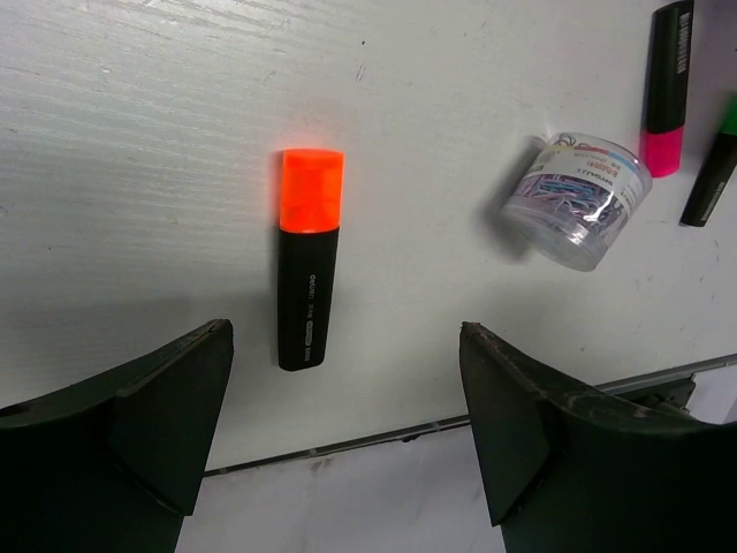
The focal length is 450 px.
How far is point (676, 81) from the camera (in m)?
0.277
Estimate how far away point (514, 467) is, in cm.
9.5
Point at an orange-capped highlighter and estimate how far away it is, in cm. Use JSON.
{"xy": [311, 172], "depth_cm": 18.2}
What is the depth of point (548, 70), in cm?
24.2
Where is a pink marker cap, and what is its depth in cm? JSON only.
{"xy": [659, 149], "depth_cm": 30.0}
